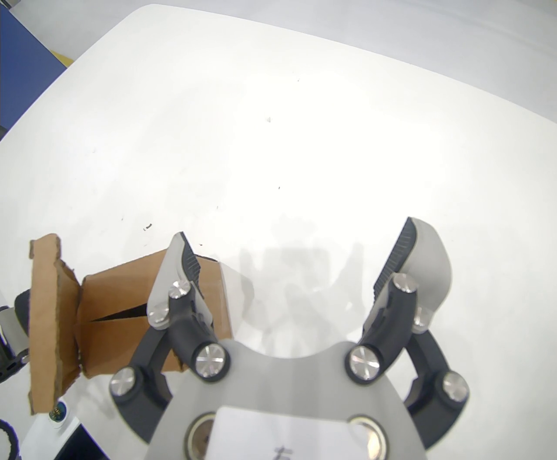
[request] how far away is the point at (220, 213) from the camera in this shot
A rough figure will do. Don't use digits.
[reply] two hundred forty-six millimetres
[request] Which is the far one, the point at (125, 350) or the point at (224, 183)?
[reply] the point at (224, 183)
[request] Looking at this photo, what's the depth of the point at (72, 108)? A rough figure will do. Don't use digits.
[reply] three hundred fifty-nine millimetres
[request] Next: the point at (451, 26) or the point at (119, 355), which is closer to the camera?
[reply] the point at (119, 355)
